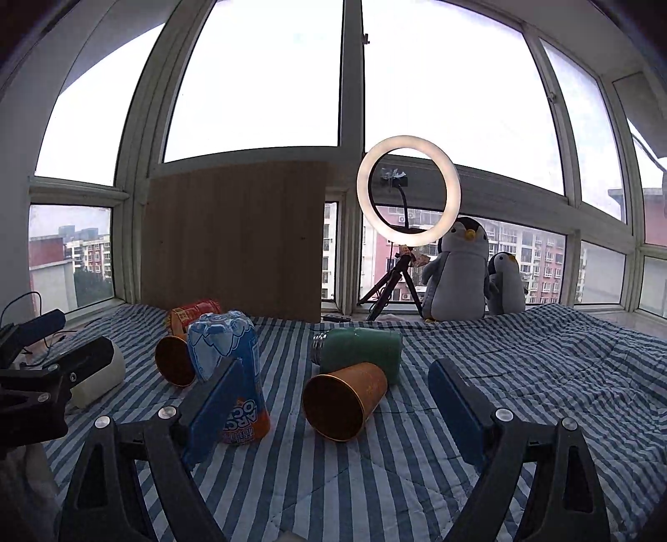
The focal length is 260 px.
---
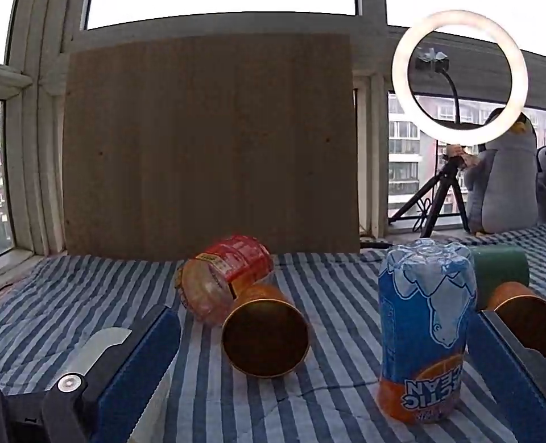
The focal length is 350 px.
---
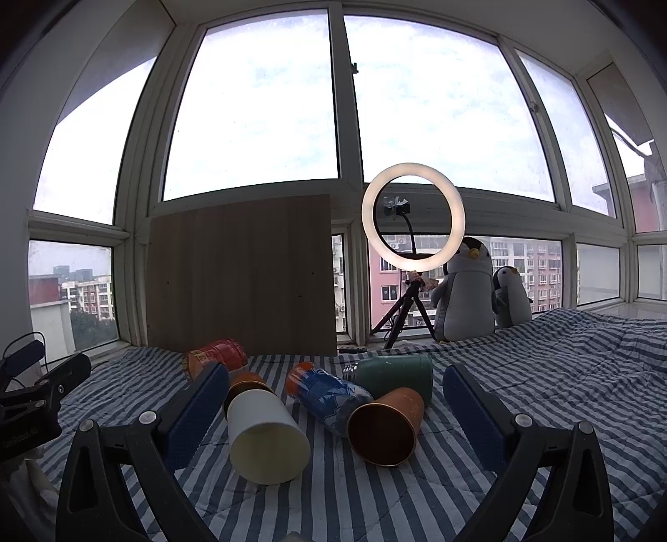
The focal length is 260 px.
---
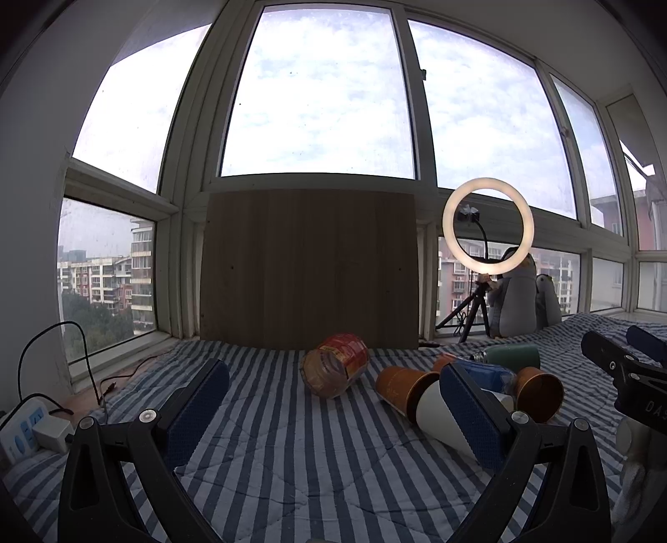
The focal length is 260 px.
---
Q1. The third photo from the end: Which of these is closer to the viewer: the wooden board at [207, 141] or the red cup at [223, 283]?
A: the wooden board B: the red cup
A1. B

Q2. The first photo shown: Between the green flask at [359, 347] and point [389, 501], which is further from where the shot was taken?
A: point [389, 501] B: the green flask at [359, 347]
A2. B

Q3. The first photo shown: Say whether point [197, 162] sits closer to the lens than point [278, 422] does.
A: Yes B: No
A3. B

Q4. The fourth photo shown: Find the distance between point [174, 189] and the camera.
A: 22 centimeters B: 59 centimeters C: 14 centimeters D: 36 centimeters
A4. B

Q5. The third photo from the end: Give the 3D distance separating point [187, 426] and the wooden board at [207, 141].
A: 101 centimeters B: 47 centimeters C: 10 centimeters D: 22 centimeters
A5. B

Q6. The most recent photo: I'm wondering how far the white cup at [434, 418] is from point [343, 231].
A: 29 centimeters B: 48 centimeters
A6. B

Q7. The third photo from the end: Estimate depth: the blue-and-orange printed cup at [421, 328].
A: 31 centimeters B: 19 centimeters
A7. B

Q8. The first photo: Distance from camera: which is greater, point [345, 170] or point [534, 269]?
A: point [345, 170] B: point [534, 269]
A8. B

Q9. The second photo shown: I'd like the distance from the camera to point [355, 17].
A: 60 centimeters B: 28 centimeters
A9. A

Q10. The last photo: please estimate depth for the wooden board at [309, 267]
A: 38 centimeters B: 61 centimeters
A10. B

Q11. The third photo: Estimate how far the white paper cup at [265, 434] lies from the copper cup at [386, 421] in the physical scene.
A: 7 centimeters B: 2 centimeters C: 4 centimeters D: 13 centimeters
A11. D

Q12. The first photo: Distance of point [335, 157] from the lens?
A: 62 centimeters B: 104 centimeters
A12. A

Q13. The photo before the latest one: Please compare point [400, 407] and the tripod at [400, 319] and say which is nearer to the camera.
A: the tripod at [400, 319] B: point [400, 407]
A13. B

